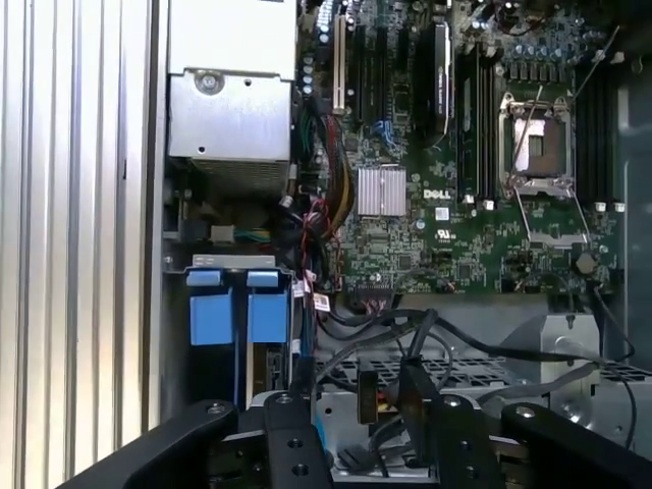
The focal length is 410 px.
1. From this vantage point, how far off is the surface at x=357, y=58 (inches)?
14.4 in.
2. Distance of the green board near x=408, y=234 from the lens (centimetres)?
37.1 cm.
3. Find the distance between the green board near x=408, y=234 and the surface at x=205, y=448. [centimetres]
29.8 cm.
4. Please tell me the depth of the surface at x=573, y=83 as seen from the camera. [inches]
15.5 in.
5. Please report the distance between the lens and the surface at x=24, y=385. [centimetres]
33.9 cm.
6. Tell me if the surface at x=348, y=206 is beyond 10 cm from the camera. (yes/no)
Yes.
